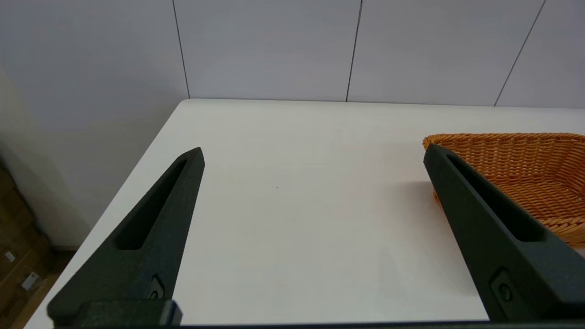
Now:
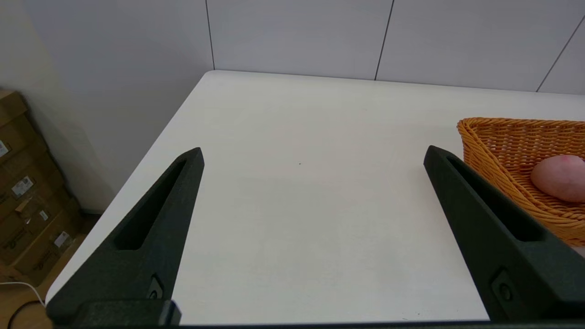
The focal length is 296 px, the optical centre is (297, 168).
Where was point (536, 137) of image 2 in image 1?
[495, 149]
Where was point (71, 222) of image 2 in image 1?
[42, 261]
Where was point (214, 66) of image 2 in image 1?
[188, 95]
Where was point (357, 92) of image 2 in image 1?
[329, 114]
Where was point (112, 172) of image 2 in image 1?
[86, 206]
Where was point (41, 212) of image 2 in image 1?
[7, 253]
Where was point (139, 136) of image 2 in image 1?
[114, 167]
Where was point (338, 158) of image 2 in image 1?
[314, 179]
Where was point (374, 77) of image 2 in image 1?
[346, 99]
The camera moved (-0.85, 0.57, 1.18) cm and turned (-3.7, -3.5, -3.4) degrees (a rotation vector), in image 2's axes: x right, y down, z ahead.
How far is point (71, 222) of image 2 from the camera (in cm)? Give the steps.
In image 1: (42, 261)
Lens distortion: small
Without the rotation = (42, 261) rotated by (3.7, 3.5, 3.4) degrees = (71, 223)
Parallax in y = 223 - 222 = 1 px, too small to triangulate
Depth by eye ≈ 106.8 cm
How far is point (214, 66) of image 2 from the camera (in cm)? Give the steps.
In image 1: (188, 95)
Lens distortion: small
Without the rotation = (188, 95) rotated by (3.7, 3.5, 3.4) degrees = (211, 70)
Parallax in y = 70 - 66 = 4 px, too small to triangulate
Depth by eye ≈ 71.1 cm
